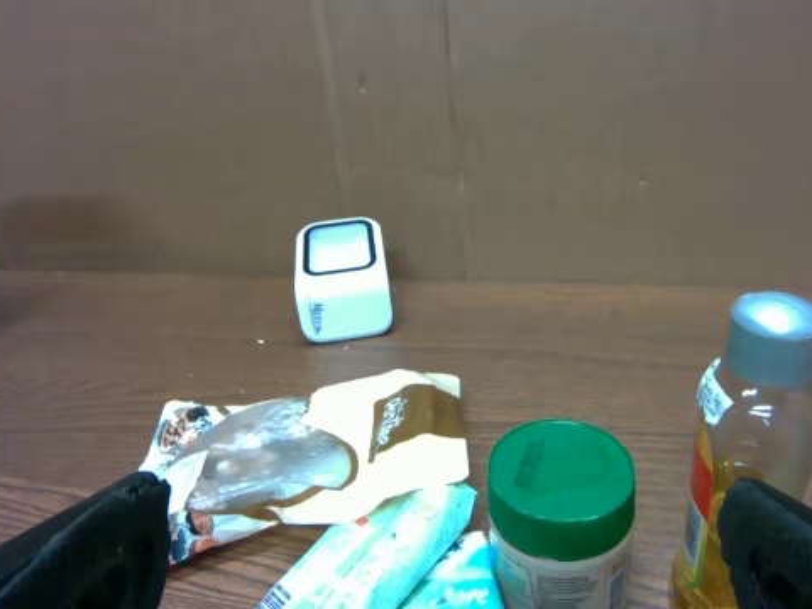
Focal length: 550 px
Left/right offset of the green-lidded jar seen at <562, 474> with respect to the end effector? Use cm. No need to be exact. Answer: 4cm right.
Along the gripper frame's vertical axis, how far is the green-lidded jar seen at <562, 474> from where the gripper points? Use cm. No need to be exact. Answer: 10cm down.
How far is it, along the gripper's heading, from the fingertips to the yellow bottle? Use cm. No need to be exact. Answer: 9cm.
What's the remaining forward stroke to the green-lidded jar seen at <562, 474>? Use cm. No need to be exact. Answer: 12cm.
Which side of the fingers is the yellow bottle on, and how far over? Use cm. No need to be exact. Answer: 11cm right.
